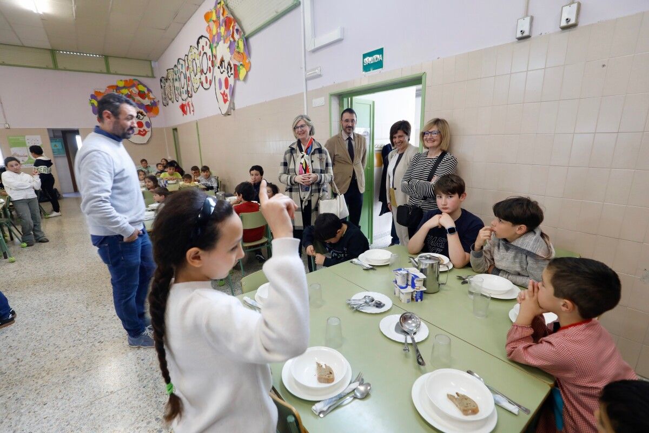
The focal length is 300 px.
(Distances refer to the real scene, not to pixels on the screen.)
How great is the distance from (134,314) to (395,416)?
82.9 inches

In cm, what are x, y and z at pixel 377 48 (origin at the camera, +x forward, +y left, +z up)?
(298, -53, 169)

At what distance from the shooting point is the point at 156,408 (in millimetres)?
1767

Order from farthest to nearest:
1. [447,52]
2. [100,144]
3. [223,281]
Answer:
[223,281], [447,52], [100,144]

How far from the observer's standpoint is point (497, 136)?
2.29 m

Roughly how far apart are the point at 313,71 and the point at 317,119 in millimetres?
572

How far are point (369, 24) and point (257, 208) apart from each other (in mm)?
2254

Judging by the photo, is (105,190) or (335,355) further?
(105,190)

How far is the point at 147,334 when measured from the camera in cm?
232

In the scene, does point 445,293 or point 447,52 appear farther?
point 447,52

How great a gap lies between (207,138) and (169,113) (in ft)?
11.2

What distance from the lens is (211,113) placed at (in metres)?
6.54

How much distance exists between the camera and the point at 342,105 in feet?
12.0

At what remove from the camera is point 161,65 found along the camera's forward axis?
906 cm

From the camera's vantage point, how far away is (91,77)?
8641 mm

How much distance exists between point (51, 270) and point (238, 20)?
452 centimetres

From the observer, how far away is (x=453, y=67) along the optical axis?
2.43 meters

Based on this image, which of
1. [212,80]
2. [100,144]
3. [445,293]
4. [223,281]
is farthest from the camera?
[212,80]

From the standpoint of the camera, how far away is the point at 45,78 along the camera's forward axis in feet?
26.3

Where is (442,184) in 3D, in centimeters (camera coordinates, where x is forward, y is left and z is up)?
(195, -77, 21)

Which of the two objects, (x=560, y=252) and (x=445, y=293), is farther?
(x=560, y=252)

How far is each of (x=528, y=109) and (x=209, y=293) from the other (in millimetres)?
2412

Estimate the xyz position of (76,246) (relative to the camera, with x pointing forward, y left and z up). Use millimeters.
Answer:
(4672, 3917, -474)
